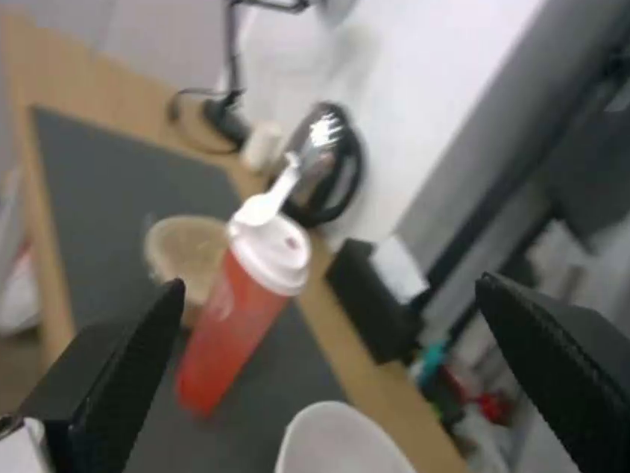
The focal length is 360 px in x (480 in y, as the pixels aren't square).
Judging from the image, how far is the surface at 509,448 from the cup at 242,307 (inches)? No need to be exact. Answer: roughly 98in
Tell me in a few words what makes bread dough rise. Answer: Gas produced by yeast
Tell me the distance from the viewpoint to the surface at 35,123. I need it in inches. No need to be exact. Answer: roughly 21in
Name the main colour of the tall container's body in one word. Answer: Red
What's the depth to the cup at 242,307 (inches)? No need to be exact. Answer: roughly 14in
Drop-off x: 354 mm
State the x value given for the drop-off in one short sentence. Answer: The drop-off x value is 354 mm.
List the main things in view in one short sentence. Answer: There is a red container with a white lid, a beige bowl, a kettle, a lamp, a dark mat, a black box-like object and a white rounded object.
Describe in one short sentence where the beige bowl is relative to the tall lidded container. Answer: The beige bowl is right next to the tall lidded container.
